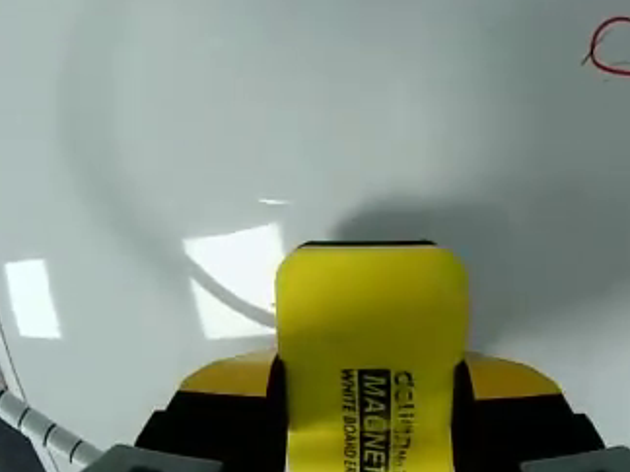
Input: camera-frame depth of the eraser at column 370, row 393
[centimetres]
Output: approx. 9.5 centimetres
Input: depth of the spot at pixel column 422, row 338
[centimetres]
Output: approx. 9.3 centimetres
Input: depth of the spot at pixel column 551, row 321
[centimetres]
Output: approx. 13.7 centimetres
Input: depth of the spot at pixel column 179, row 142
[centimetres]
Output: approx. 15.6 centimetres
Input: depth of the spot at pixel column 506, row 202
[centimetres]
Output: approx. 13.5 centimetres
